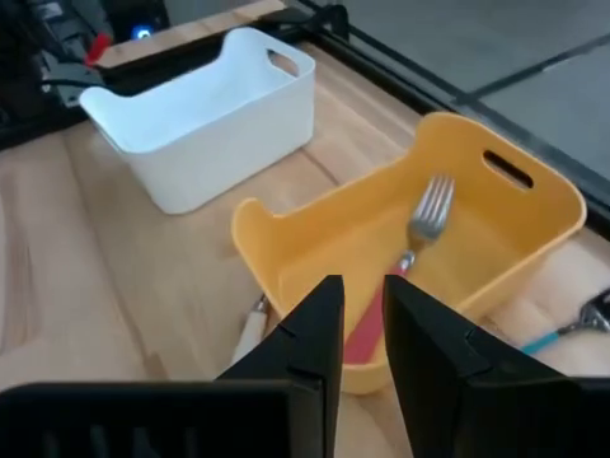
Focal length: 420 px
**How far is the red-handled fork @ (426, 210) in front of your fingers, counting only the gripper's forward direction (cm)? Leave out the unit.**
22.8

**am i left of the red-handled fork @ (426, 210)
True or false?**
true

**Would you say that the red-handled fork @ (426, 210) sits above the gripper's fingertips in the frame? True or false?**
true

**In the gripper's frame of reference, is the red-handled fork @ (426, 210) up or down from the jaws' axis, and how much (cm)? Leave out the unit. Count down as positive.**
5.2

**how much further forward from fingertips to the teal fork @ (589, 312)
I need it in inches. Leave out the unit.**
5.9

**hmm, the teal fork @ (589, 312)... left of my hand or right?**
right

